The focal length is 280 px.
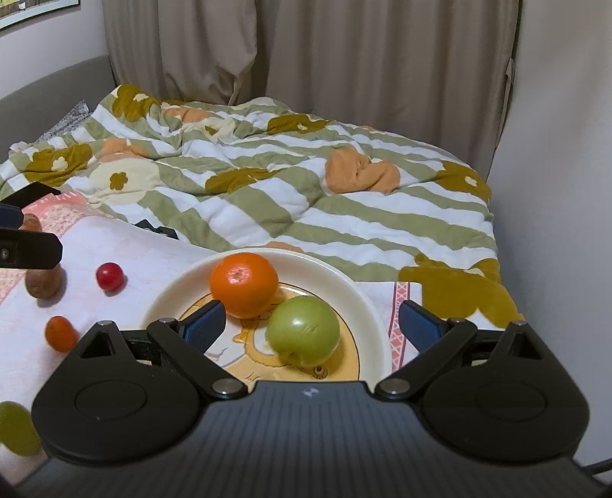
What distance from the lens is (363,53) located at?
40.59 inches

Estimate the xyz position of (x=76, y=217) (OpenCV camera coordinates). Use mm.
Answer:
(-367, -29, 338)

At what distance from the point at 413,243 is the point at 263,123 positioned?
746mm

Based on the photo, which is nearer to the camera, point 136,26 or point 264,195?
point 264,195

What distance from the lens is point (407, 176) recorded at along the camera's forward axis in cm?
78.9

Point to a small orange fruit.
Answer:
[61,333]

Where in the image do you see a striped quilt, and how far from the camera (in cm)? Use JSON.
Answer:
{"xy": [291, 192], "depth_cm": 67.2}

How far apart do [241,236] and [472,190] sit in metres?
0.703

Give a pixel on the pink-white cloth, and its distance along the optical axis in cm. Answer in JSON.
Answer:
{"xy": [126, 253], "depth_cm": 29.4}

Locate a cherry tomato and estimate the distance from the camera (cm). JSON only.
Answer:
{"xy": [110, 277], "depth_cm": 24.3}

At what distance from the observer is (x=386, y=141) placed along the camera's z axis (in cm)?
103.0

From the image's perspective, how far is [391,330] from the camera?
24.6 centimetres

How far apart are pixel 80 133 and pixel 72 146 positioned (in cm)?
10.5

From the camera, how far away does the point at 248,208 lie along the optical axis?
1.964ft

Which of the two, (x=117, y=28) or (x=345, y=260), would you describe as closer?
(x=345, y=260)

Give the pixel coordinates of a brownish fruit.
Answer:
[42,285]

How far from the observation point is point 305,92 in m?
1.252

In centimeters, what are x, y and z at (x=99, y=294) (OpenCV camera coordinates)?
(-23.0, 6.4, 24.5)

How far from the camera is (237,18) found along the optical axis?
3.106 feet

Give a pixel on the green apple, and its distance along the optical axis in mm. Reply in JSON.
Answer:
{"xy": [302, 330], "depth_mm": 191}

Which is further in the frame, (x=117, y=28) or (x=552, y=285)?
(x=117, y=28)

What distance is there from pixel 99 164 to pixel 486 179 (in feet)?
4.926

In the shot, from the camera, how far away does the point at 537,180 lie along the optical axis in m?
0.635
